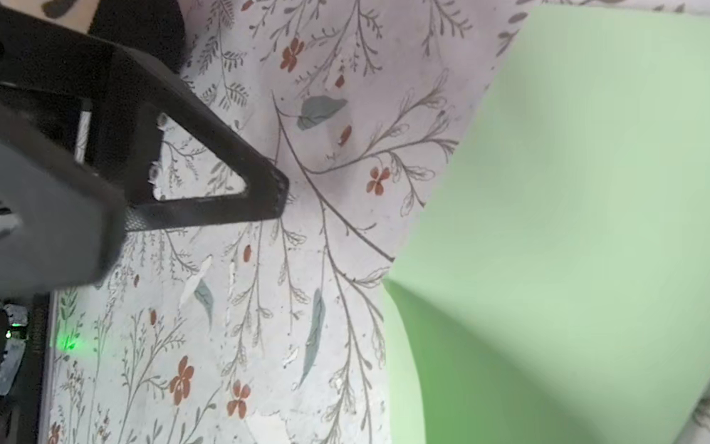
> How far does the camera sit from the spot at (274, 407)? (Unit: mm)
191 millimeters
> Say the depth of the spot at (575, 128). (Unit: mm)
137 millimeters
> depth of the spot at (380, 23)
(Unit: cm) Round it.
22 centimeters
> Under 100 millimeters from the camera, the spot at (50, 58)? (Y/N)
N
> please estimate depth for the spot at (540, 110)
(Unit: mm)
148 millimeters
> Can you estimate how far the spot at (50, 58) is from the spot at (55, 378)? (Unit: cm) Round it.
24 centimeters
